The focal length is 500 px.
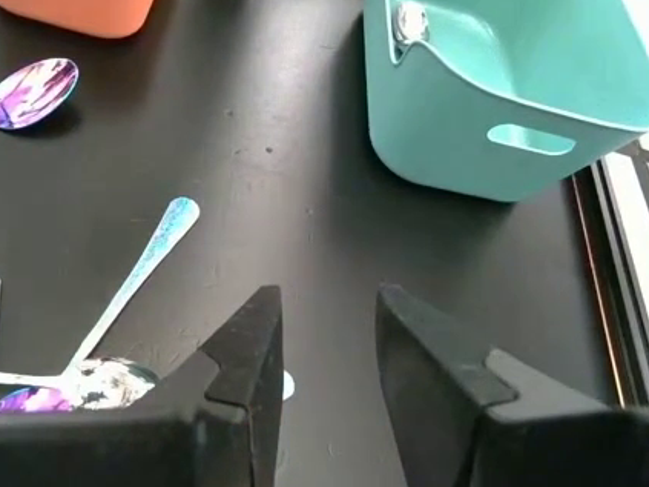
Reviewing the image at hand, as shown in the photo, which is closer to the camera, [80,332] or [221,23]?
[80,332]

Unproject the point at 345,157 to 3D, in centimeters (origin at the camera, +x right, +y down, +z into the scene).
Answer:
(1.6, -6.9, 40.0)

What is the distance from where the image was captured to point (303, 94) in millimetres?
419

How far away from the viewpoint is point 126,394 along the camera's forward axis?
259 millimetres

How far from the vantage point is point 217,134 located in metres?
0.369

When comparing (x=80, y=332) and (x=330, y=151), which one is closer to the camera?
(x=80, y=332)

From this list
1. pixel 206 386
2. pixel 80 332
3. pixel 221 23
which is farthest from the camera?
pixel 221 23

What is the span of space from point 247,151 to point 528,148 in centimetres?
19.7

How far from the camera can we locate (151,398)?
0.061m

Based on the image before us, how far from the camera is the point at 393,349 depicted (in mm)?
93

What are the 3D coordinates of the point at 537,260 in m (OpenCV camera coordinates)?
(0.168, 0.013, 0.415)

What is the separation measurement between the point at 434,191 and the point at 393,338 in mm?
336

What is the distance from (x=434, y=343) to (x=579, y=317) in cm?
36.9

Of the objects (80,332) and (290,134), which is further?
(290,134)

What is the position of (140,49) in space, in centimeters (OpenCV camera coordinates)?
(-14.7, -15.5, 38.4)

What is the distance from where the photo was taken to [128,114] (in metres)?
0.351

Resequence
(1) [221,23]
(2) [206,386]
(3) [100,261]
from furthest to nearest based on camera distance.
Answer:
(1) [221,23], (3) [100,261], (2) [206,386]

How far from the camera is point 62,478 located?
0.114 ft

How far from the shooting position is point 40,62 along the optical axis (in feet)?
1.042

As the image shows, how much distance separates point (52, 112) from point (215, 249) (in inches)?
5.97

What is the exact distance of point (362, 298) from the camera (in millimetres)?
344

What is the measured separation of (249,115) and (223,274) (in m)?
0.139

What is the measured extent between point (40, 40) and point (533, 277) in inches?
16.53
